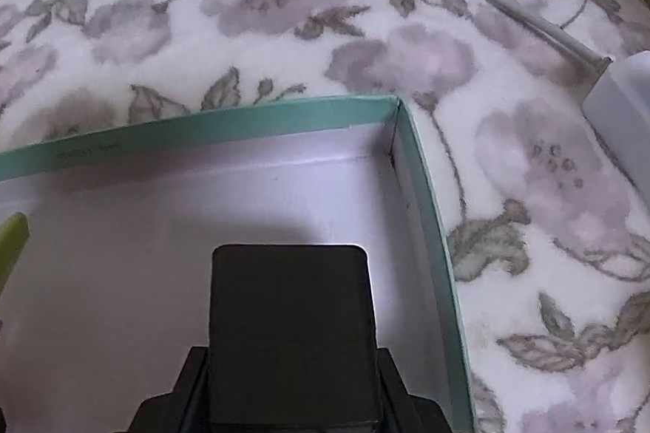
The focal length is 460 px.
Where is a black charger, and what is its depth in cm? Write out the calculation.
Pixel: (294, 377)
Edges: (209, 378), (377, 378)
Span in the image = 377 - 209 = 168 px
True span ≈ 3.7 cm
Depth = focal length · true span / span in the image = 460 · 3.7 / 168 = 10.1 cm
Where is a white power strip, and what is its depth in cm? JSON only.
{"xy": [639, 107], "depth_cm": 14.1}
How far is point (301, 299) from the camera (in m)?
0.108
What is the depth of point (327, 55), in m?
0.195
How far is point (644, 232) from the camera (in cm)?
14.9
